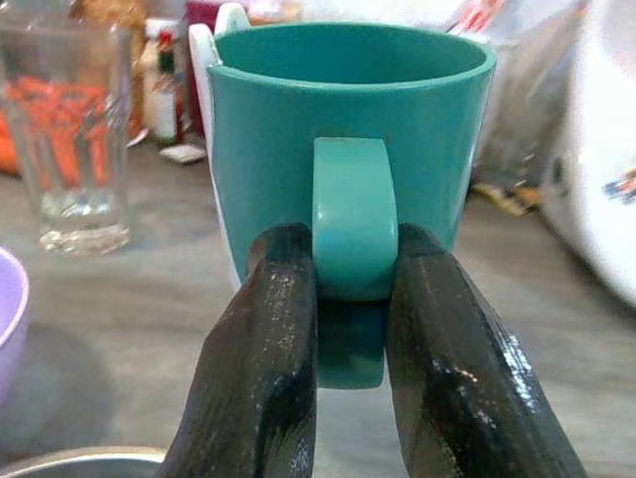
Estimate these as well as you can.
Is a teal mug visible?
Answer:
Yes
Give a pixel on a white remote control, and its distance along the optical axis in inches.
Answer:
I can't see the white remote control here.
